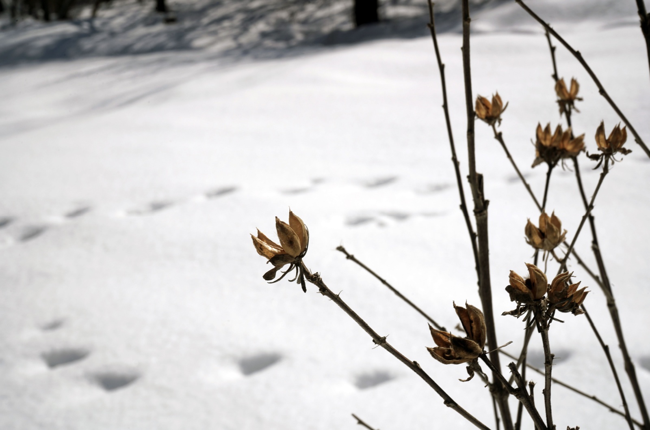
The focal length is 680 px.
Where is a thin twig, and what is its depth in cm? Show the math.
Location: (585, 216)
Opposite edges: (559, 273), (608, 158)
Apparent size = √((608 - 559)² + (273 - 158)²) = 125 px
True size ≈ 5.5 cm
Depth = focal length × true size / apparent size = 680 × 5.5 / 125 = 29.9 cm
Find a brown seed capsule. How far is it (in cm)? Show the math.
Location: (287, 246)
Opposite edges: (263, 276), (303, 223)
Apparent size = √((303 - 263)² + (276 - 223)²) = 66 px
True size ≈ 2.2 cm
Depth = focal length × true size / apparent size = 680 × 2.2 / 66 = 22.7 cm
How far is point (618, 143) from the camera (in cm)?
30.1
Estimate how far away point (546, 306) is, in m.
0.226
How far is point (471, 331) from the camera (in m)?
0.219
